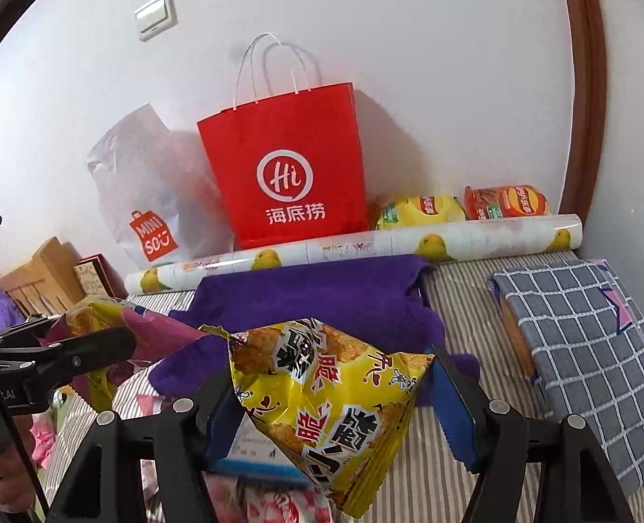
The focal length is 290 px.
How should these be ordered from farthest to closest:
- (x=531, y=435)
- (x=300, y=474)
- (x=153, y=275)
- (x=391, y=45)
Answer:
1. (x=153, y=275)
2. (x=391, y=45)
3. (x=300, y=474)
4. (x=531, y=435)

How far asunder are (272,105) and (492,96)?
1.246 ft

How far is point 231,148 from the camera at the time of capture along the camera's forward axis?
0.386m

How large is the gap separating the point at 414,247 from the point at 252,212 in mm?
259

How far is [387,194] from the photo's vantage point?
1.743ft

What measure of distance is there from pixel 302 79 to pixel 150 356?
0.456 meters

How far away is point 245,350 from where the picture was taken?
8.4 cm

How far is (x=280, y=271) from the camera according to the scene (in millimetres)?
431

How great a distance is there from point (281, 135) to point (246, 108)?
65 mm

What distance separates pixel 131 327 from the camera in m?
0.135

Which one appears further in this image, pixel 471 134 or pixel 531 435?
pixel 471 134

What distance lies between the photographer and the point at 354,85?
0.417m

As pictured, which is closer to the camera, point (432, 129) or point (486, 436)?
point (486, 436)

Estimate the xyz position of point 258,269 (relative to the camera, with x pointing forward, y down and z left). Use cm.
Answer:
(43.7, 1.2, 9.8)

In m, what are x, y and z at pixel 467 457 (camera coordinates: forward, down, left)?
(0.059, 0.055, -0.040)

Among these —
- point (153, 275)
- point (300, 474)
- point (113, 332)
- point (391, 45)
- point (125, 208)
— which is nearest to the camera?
point (113, 332)

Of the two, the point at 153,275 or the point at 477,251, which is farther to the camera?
the point at 153,275

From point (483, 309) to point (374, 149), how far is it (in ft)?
1.072

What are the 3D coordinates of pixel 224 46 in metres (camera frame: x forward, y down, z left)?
(0.374, -0.371, 0.174)

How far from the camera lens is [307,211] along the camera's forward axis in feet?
1.453

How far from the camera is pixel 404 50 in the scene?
0.366 m

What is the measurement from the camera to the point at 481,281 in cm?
37.7

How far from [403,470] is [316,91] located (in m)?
0.440
